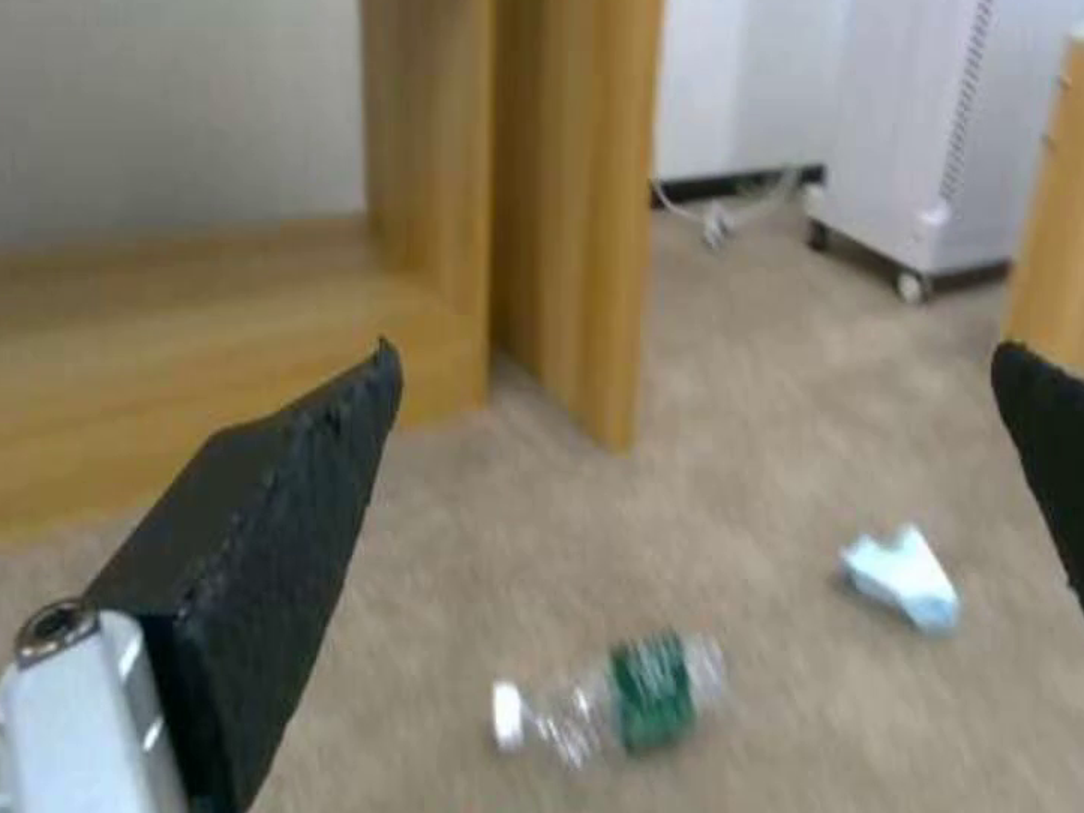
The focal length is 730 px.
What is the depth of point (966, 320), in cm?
112.7
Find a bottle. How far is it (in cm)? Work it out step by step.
Pixel: (637, 699)
Edges: (497, 739), (723, 669)
Size in pixels = √((723 − 497)² + (739 − 669)²) = 237 px
True size ≈ 14.5 cm
Depth = focal length × true size ÷ size in pixels = 730 × 14.5 ÷ 237 = 44.7 cm
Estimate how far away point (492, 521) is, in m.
0.616
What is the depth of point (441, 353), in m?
0.731
